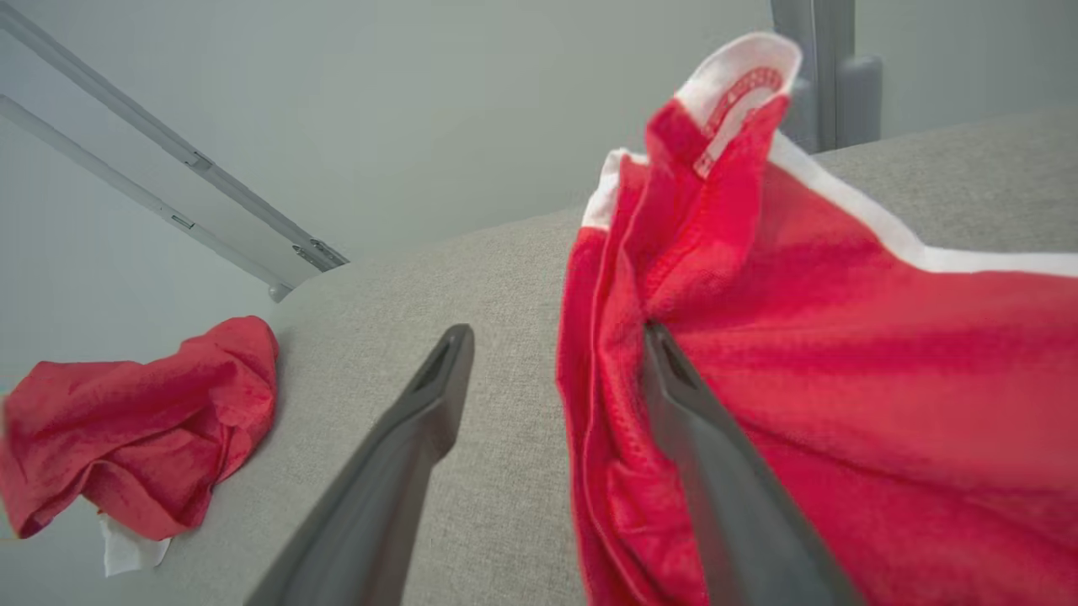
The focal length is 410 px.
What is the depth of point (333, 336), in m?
0.368
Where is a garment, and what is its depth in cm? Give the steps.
Pixel: (129, 434)
Edge pixels: (125, 362), (165, 537)
Apparent span = √((165 - 125)² + (537 - 362)²) = 180 px
Actual span ≈ 13.7 cm
Distance = focal length × actual span / apparent span = 410 × 13.7 / 180 = 31.2 cm
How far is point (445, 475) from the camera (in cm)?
21.5
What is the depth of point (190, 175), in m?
0.795
